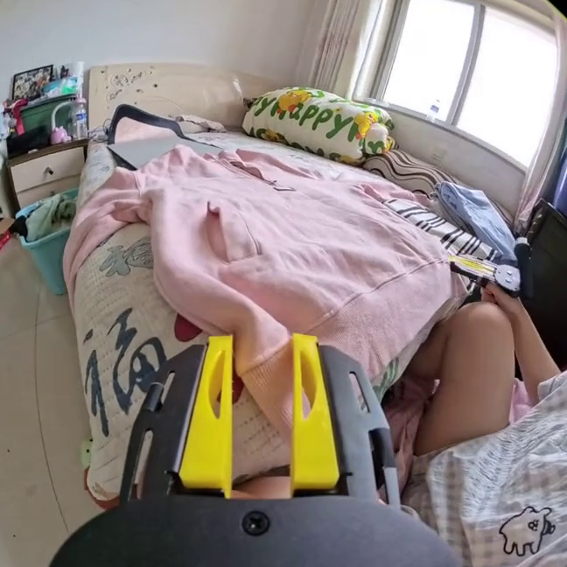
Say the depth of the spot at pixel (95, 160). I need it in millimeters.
794mm.
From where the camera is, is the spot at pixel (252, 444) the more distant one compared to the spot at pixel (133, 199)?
No.
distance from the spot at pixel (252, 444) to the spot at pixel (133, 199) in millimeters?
396mm.
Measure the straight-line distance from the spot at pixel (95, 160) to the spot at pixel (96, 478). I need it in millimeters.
1156mm.
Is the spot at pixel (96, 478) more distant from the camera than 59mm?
Yes.
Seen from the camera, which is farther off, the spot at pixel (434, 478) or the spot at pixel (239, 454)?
The spot at pixel (434, 478).
